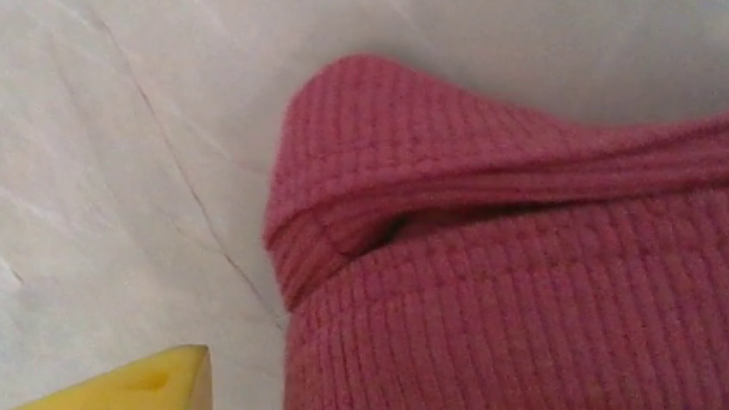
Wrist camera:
[request] How far off are the gripper fingertips from the ribbed strap @ (535, 262)? Report lengths in centimetres. A rough figure will do.
[reply] 4 centimetres
